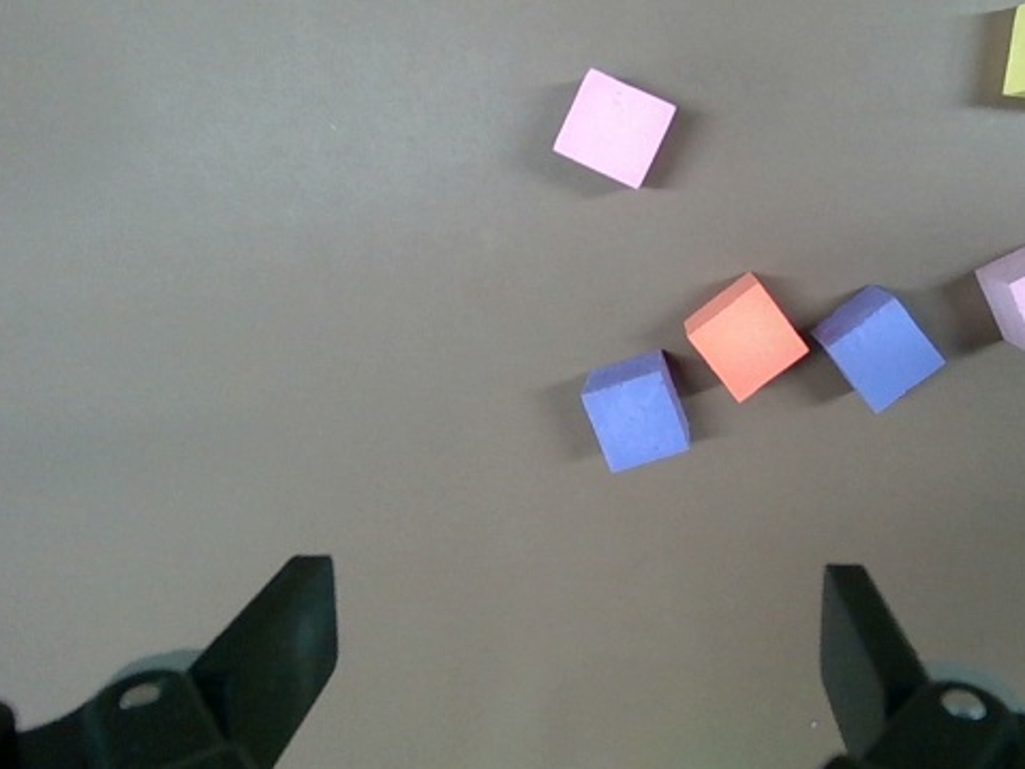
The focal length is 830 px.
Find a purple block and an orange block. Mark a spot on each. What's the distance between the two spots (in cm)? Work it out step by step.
Purple block: at (636, 414), depth ~ 57.9 cm
Orange block: at (741, 333), depth ~ 57.2 cm
Offset in the image plane ~ 9.2 cm
Depth offset = 57.9 - 57.2 = 0.7 cm
Total distance = sqrt(offset in the image plane**2 + depth offset**2) = sqrt(9.2**2 + 0.7**2) = 9.2 cm
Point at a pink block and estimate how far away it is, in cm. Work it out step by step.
Position in the image: (613, 133)
Edge pixels: (572, 109), (657, 148)
Span in pixels = sqrt((657 - 572)**2 + (148 - 109)**2) = 94 px
True span ~ 6.2 cm
Depth = focal length * true span / span in pixels = 830 * 6.2 / 94 = 54.7 cm
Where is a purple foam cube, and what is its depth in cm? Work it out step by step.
Position in the image: (869, 337)
Edge pixels: (846, 304), (911, 389)
Span in pixels = sqrt((911 - 846)**2 + (389 - 304)**2) = 107 px
True span ~ 7.6 cm
Depth = focal length * true span / span in pixels = 830 * 7.6 / 107 = 59.0 cm
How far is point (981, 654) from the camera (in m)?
0.67
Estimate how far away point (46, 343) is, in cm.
64.1
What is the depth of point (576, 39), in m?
0.60
